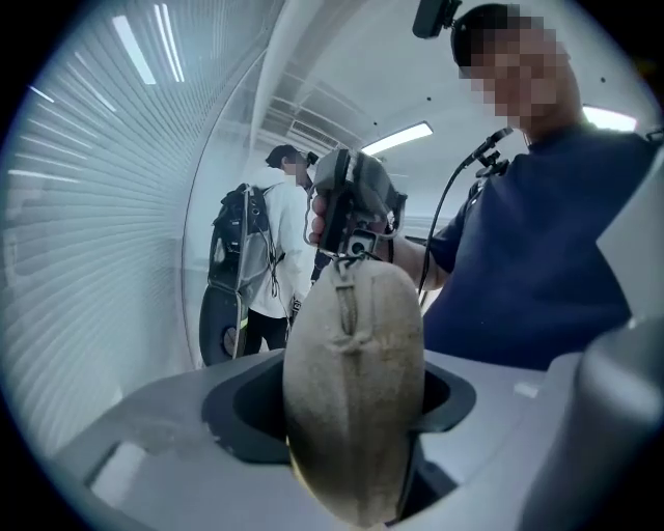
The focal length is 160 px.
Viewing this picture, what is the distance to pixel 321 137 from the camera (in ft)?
7.461

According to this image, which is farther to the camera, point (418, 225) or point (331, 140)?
point (418, 225)

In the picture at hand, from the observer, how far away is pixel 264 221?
0.653 meters

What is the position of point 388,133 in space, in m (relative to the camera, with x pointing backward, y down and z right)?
(-2.167, -2.417, 0.929)

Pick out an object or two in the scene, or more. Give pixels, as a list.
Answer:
- backpack (249, 259)
- case (353, 394)

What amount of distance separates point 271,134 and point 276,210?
264.1 centimetres

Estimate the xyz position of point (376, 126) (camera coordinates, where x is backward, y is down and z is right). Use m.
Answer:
(-2.108, -2.506, 0.698)

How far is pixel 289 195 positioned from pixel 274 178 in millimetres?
122

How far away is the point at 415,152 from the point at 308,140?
6.571 ft

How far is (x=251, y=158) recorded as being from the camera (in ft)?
7.636

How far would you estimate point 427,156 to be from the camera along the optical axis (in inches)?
90.65

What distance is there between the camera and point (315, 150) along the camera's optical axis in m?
2.504

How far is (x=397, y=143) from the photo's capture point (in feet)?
5.805

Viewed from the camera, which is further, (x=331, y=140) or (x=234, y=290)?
(x=331, y=140)

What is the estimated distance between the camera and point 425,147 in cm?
213.3

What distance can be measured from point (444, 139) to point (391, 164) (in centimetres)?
130.4

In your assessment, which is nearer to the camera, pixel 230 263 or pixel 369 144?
pixel 230 263

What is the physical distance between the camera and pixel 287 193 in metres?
0.683
